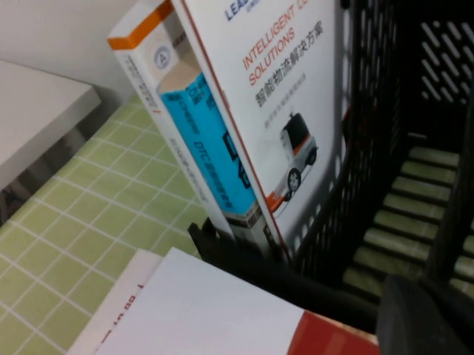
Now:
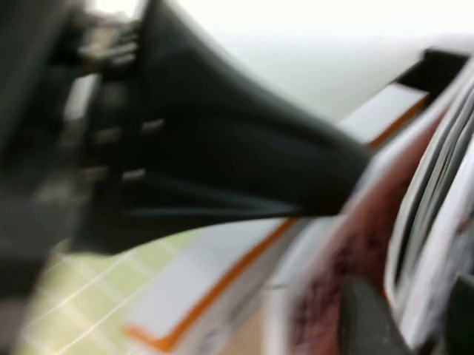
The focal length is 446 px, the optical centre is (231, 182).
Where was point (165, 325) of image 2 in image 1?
[125, 32]
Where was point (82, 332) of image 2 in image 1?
[124, 182]
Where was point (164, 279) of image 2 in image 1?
[123, 18]
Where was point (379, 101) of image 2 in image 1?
out of view
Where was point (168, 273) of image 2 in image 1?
[125, 15]
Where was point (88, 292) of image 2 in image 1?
[122, 157]
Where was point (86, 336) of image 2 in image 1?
[127, 184]
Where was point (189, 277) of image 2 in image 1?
[137, 13]
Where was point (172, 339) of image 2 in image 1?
[131, 39]
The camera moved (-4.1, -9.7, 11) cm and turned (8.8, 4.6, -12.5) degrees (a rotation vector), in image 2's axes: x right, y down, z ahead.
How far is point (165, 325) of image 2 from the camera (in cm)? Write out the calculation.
Same point in image 1: (125, 32)
Lens distortion: small
Corrected for the turn = (125, 32) rotated by (-8.8, -4.6, 12.5) degrees = (119, 80)
Parallax in y = 80 - 325 = -245 px
Pixels from centre = 80 - 182 = -102 px
Depth = (focal length × move down - pixels from centre × move ahead) / parallax = (446 × (-9.7) - (-102) × 11) / (-245) = (-4326.2 - (-1122)) / (-245) = -3204.2 / (-245) = 13.1 cm
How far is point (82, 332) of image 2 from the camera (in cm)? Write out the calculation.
Same point in image 1: (124, 182)
Lens distortion: small
Corrected for the turn = (124, 182) rotated by (-8.8, -4.6, 12.5) degrees = (80, 223)
Parallax in y = 223 - 332 = -109 px
Pixels from centre = 223 - 182 = 41 px
Depth = (focal length × move down - pixels from centre × move ahead) / parallax = (446 × (-9.7) - 41 × 11) / (-109) = (-4326.2 - 451) / (-109) = -4777.2 / (-109) = 43.8 cm
